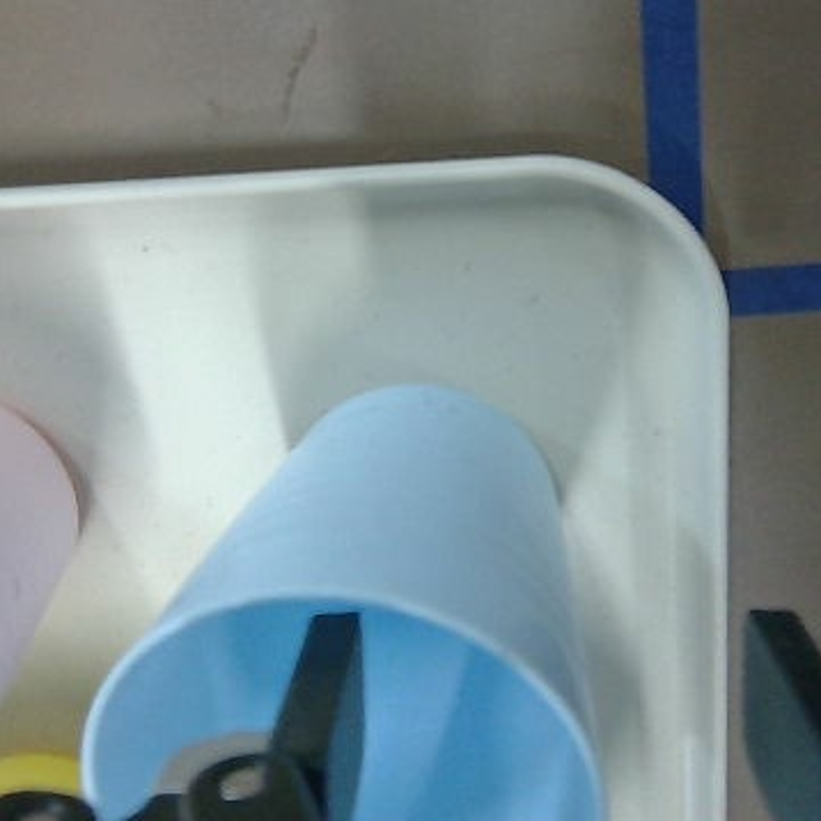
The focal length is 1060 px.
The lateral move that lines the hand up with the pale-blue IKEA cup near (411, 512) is 0.02 m left.
